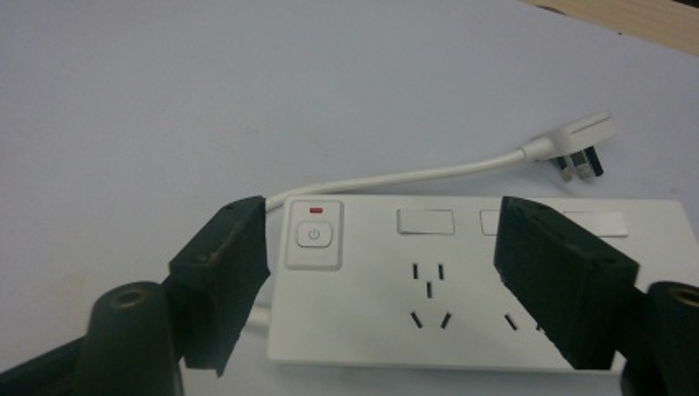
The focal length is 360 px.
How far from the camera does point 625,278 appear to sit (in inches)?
2.61

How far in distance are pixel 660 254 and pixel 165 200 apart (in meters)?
0.28

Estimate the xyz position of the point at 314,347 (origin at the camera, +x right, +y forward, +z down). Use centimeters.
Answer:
(-1.6, 16.6, 7.0)

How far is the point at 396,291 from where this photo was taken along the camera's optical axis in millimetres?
175

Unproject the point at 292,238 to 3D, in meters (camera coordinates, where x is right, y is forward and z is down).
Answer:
(-0.029, 0.187, 0.021)

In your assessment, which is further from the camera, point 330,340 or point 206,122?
point 206,122

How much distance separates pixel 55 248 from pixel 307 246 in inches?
6.41

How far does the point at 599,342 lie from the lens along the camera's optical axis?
0.07 m

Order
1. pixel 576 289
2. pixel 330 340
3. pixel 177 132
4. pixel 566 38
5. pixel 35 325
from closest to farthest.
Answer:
1. pixel 576 289
2. pixel 330 340
3. pixel 35 325
4. pixel 177 132
5. pixel 566 38

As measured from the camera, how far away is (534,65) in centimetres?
26.7

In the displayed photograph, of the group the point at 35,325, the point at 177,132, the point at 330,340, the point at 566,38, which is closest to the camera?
the point at 330,340

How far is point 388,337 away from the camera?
16.7 cm

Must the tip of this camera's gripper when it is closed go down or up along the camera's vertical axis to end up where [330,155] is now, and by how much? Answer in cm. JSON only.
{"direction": "up", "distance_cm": 3.4}

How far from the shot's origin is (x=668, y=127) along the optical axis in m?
0.24

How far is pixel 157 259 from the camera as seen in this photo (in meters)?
0.21

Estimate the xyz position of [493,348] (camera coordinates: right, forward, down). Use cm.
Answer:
(6.6, 16.3, 6.9)

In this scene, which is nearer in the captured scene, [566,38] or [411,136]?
[411,136]

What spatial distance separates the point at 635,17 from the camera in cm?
29.8

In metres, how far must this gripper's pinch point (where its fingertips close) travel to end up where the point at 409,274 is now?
0.08

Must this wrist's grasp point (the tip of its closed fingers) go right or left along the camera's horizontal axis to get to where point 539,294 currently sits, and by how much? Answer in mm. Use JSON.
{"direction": "right", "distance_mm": 35}

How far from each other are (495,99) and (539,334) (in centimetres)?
16.1

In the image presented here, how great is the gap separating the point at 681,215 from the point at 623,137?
0.233 feet

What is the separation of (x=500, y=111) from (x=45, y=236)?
1.013 ft

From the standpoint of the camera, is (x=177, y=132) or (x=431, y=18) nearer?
(x=177, y=132)

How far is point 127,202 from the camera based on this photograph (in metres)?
0.23

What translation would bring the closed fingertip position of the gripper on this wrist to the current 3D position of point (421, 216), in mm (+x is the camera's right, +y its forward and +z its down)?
(29, 77, 4)

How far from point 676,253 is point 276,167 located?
8.86 inches
